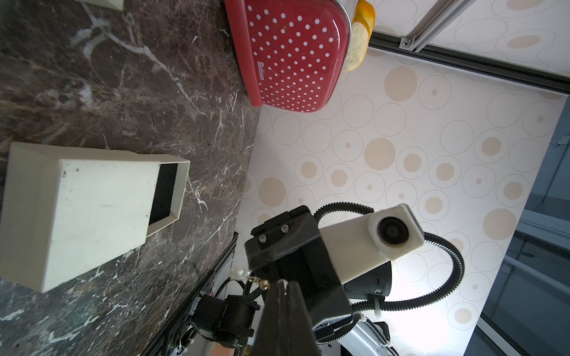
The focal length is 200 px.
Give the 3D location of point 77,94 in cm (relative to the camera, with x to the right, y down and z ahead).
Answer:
(-14.7, -5.6, 14.3)

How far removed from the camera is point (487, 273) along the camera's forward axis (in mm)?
701

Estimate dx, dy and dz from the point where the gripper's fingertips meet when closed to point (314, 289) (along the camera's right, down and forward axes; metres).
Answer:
(0.028, 0.040, 0.078)

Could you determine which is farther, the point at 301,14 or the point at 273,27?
the point at 273,27

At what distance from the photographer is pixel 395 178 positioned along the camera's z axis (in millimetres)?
703

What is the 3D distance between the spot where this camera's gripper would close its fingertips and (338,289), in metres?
0.077

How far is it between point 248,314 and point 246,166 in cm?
38.0

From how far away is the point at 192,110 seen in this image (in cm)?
28.5

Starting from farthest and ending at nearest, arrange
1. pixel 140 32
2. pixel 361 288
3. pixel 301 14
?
pixel 301 14
pixel 361 288
pixel 140 32

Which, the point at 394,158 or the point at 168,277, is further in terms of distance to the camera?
the point at 394,158

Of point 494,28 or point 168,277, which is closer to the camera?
point 168,277

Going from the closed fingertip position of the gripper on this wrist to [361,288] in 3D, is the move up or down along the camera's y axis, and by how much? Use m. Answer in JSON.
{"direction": "down", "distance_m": 0.068}

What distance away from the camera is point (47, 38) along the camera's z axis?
12.1 centimetres

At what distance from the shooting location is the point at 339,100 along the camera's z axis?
2.275ft

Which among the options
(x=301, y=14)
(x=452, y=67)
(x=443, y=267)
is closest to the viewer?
(x=301, y=14)

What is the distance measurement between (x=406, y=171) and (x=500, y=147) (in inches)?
11.78

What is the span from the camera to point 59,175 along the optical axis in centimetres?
11.2

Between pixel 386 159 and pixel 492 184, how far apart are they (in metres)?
0.356

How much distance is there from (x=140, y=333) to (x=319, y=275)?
0.307 meters

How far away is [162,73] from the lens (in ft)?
0.707

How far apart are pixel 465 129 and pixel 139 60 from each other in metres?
0.887

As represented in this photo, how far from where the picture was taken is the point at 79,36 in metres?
0.136

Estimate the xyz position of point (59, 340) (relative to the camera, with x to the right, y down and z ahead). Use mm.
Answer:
(-196, 134, 175)

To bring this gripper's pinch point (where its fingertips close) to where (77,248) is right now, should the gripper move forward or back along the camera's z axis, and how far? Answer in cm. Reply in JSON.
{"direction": "forward", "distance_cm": 3.7}

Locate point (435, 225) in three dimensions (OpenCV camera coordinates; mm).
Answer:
(544, 157, 705)

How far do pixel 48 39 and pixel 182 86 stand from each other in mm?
134

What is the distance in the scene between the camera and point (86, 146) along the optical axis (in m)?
0.157
